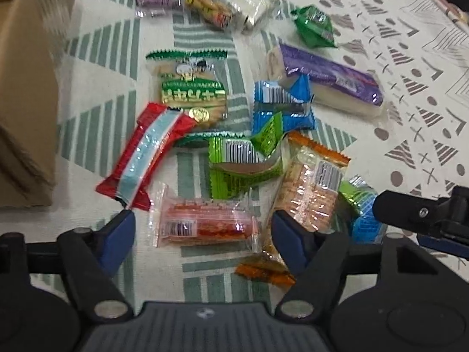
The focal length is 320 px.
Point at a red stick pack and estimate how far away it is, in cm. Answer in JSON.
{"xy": [162, 125], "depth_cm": 18.4}
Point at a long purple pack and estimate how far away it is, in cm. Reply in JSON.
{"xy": [340, 87], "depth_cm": 23.8}
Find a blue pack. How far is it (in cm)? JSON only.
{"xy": [273, 99], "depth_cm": 21.1}
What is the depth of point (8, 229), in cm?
15.1
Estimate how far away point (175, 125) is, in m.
0.187
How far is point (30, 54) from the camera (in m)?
0.118
